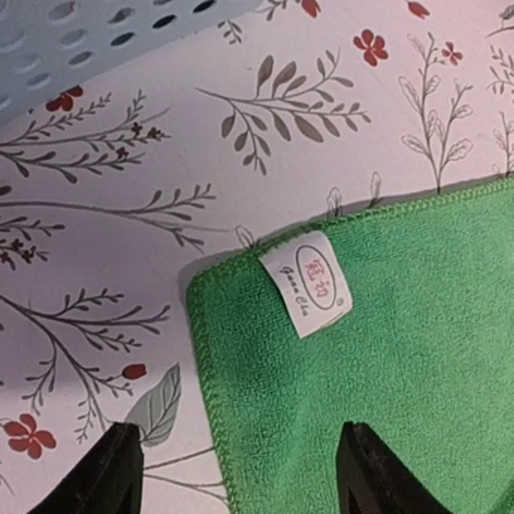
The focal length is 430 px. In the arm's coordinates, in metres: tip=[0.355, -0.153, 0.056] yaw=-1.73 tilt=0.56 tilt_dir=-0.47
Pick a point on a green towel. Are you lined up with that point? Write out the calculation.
Green towel: at (488, 352)
Going straight down, the gripper lands at: (212, 385)
Error right in the picture ~ 0.125 m
Error up in the picture ~ 0.001 m
Picture right, in the arm's axes = (cos(yaw), sin(yaw)) = (cos(-1.73), sin(-1.73)) = (-0.159, -0.987)
Picture up, in the arm's axes = (-sin(yaw), cos(yaw)) = (0.987, -0.159)
Move = error right * picture right + error up * picture up = 0.125 * (-0.159, -0.987) + 0.001 * (0.987, -0.159) = (-0.019, -0.124) m
Target = tip + move = (0.355, -0.153) + (-0.019, -0.124) = (0.336, -0.277) m
Distance to move = sqrt((-0.019)**2 + (-0.124)**2) = 0.125 m
Lined up (within 0.02 m)? 0.125 >= 0.02, so no
